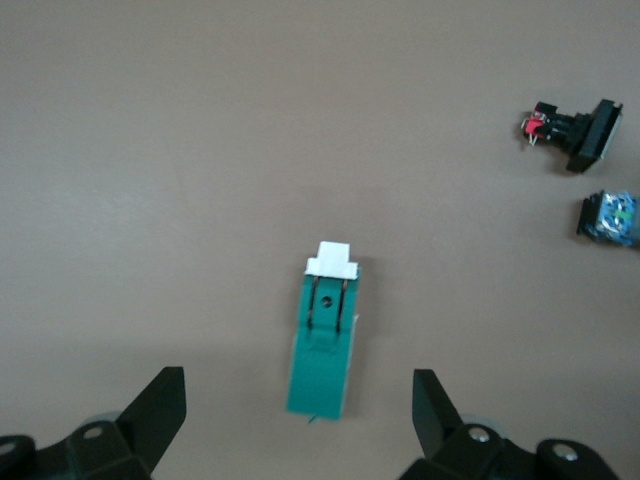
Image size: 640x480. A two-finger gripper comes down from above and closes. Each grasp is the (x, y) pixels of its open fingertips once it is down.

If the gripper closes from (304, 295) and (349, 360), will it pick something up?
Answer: No

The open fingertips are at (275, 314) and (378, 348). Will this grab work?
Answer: Yes

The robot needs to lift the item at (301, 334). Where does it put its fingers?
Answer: [[288, 321], [365, 333]]

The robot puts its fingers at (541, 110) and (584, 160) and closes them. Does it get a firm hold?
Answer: No

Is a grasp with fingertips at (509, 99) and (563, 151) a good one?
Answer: No

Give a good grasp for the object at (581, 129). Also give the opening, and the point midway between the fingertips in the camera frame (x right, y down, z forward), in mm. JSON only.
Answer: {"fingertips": [[527, 95], [598, 176]], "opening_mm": 90, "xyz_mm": [204, -93, 328]}

